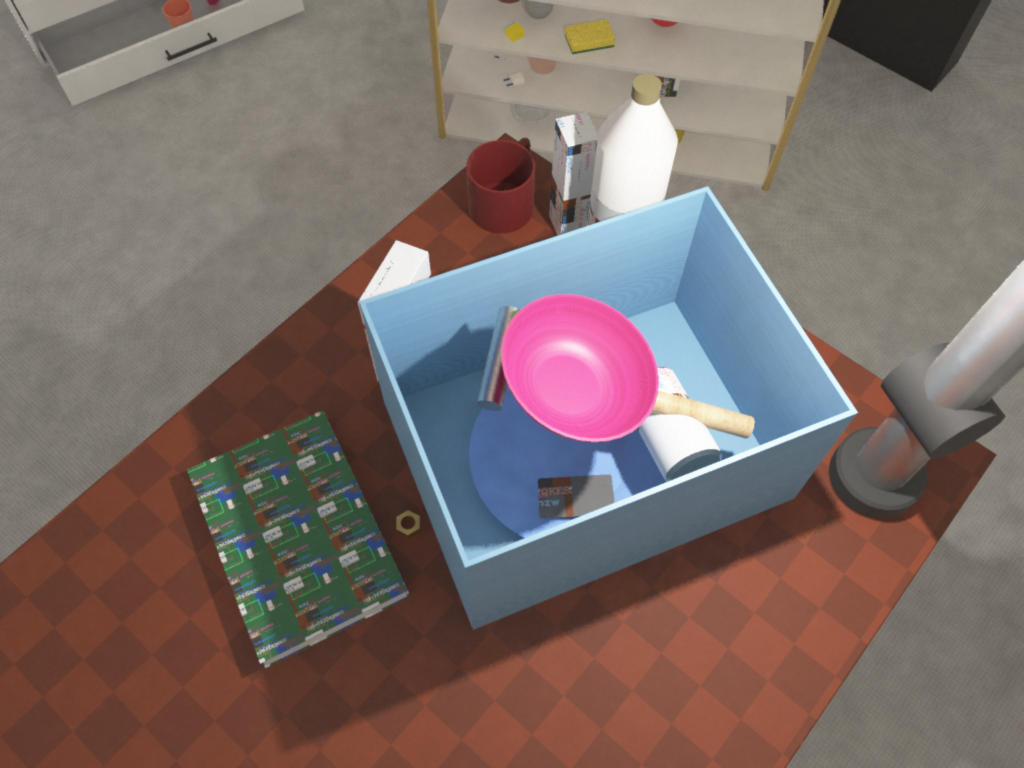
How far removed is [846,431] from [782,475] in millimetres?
196

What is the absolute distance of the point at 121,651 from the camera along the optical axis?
98.5 cm

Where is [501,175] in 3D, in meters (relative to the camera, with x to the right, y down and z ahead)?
(-0.015, -0.289, 1.281)

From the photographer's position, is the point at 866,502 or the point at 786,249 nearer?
the point at 866,502

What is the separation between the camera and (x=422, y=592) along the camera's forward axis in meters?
1.02

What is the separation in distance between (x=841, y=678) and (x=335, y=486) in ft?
1.93

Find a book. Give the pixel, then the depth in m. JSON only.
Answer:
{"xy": [296, 538], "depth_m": 1.021}

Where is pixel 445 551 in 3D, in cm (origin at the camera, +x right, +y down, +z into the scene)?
(-7.1, 17.9, 98.9)

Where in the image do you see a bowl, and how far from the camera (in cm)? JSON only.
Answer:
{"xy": [579, 368], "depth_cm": 96.6}

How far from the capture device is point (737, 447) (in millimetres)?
1101

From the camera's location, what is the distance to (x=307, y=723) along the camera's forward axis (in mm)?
951

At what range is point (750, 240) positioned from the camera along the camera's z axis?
2.26m

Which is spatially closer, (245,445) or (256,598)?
(256,598)

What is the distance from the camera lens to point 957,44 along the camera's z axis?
7.753ft

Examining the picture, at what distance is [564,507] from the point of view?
3.437 ft

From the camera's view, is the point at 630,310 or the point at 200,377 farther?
the point at 200,377

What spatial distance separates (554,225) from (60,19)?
6.153 feet

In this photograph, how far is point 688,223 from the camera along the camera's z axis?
3.452 feet

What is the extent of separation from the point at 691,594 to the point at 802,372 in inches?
10.75
